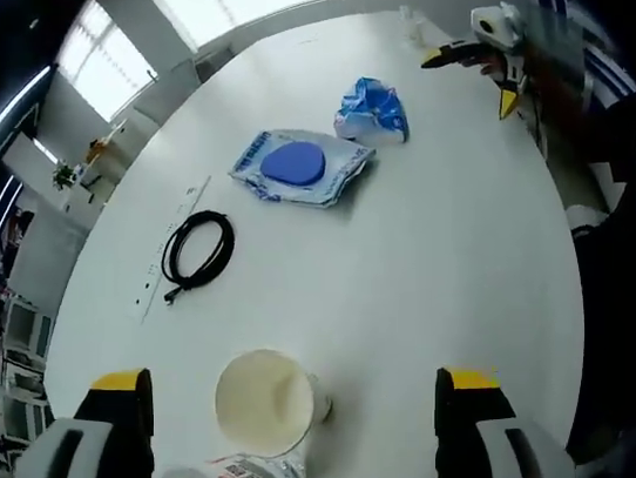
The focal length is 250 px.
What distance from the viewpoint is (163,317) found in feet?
0.96

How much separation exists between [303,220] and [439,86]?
0.39 meters

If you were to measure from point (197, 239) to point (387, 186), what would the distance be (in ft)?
0.93

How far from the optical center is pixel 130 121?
7.569 feet

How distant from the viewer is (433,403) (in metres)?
0.16

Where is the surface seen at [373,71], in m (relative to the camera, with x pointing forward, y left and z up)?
(0.479, -0.139, 0.398)

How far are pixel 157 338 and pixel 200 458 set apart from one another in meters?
0.18

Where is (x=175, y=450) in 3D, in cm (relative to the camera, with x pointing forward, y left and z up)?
(18.0, 17.0, -25.6)

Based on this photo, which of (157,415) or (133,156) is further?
(133,156)

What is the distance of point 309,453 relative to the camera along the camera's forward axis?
160 mm

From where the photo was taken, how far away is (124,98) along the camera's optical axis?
243.5 cm

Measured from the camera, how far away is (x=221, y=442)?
181 millimetres

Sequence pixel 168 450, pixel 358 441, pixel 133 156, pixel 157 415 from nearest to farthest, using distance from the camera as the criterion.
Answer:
pixel 358 441 < pixel 168 450 < pixel 157 415 < pixel 133 156

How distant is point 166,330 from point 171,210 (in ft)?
0.81

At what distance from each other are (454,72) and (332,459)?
27.23 inches

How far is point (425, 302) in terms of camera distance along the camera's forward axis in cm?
20.8

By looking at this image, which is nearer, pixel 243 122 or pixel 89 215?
pixel 243 122

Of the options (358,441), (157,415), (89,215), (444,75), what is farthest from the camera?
(89,215)

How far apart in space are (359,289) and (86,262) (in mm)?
794

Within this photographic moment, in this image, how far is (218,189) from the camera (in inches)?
15.64

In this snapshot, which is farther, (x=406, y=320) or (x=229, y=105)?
(x=229, y=105)

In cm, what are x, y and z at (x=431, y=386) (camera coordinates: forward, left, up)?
(16.7, -9.9, -12.2)

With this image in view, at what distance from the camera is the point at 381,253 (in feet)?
0.81
